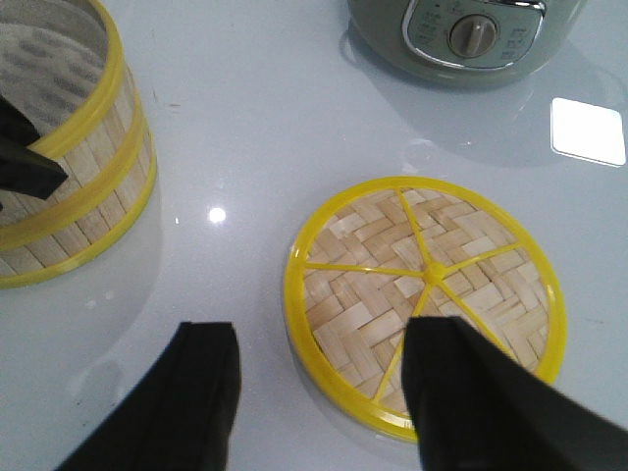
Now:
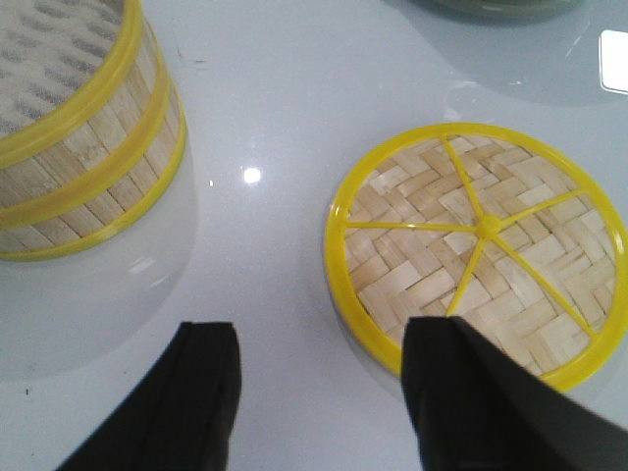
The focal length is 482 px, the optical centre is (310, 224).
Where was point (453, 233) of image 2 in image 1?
[403, 277]
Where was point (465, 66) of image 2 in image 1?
[420, 126]
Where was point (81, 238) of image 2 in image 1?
[44, 269]
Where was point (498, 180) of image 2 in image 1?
[445, 230]
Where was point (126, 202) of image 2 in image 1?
[92, 235]
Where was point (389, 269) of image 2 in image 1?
[343, 309]
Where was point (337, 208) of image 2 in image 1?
[297, 250]
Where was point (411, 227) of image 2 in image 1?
[365, 270]
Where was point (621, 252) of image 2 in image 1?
[553, 302]
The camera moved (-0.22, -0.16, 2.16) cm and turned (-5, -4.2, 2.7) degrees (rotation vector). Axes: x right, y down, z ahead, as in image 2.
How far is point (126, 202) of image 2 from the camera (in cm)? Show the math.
Match in image 1: (92, 235)
Lens distortion: small
With the camera's turn undone = (92, 235) rotated by (5, 4.2, -2.7) degrees = (133, 202)
Shift in x = 133 - 126 = 7 px, too small to triangulate
Estimated depth: about 35.8 cm
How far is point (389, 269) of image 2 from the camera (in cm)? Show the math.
Match in image 1: (343, 309)
Lens distortion: small
With the camera's turn undone = (343, 309) rotated by (5, 4.2, -2.7) degrees = (381, 264)
Shift in x = 381 - 389 = -8 px, too small to triangulate
Estimated depth: about 33.0 cm
